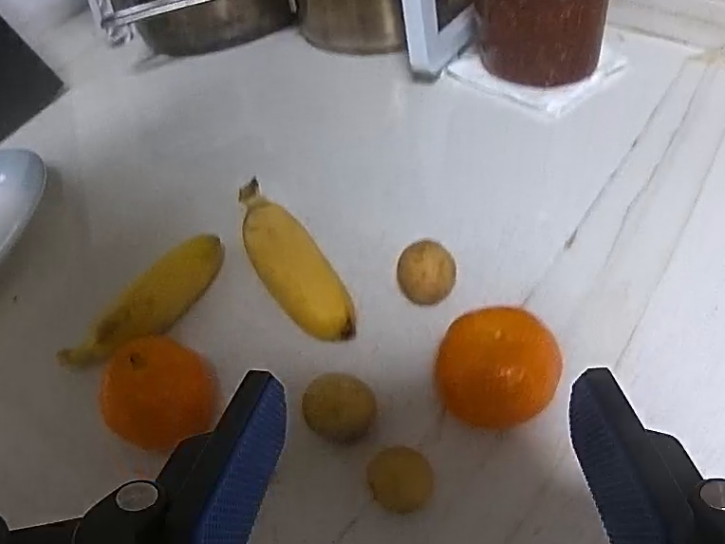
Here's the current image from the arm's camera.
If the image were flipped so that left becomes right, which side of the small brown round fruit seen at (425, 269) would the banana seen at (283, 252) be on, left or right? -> right
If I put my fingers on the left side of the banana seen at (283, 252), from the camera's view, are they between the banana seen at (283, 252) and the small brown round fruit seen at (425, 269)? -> no
